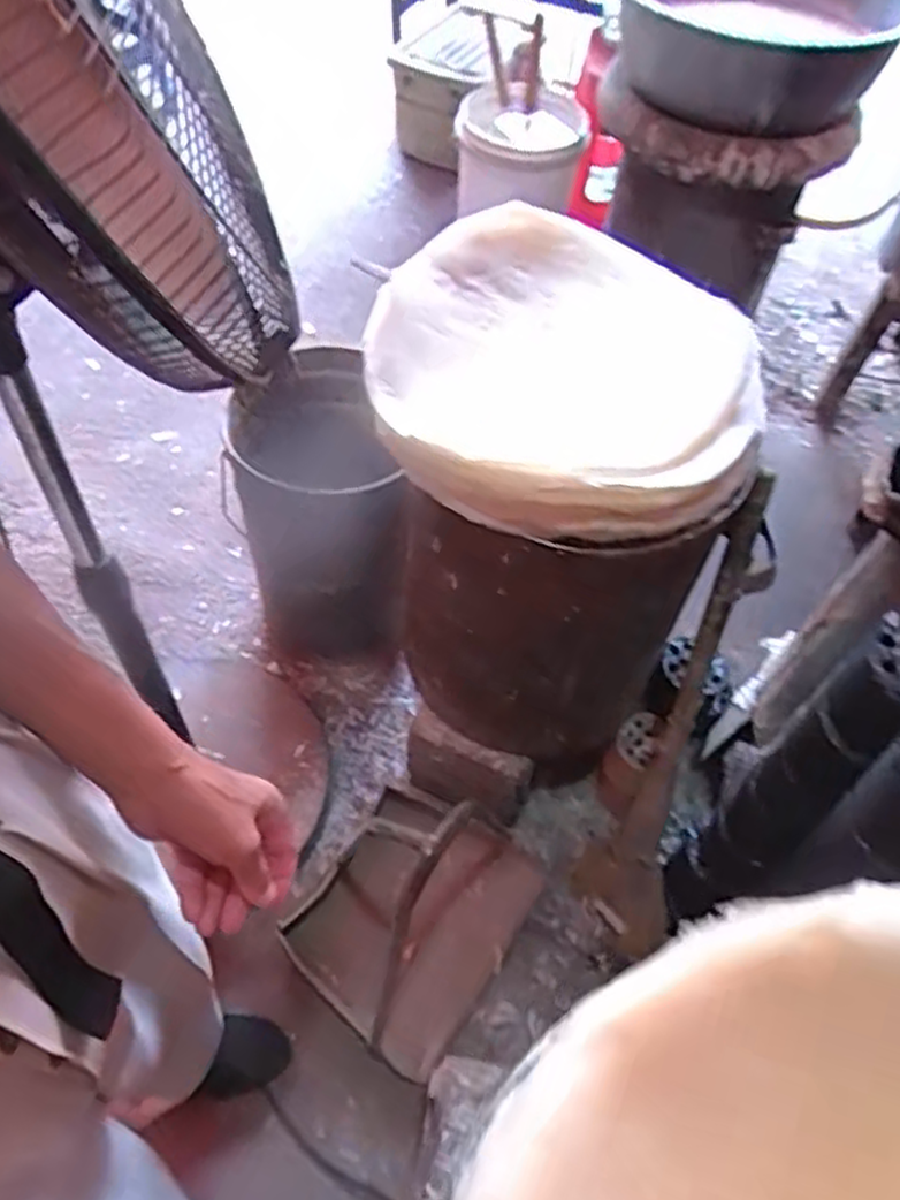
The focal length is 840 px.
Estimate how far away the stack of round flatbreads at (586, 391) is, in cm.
83.5
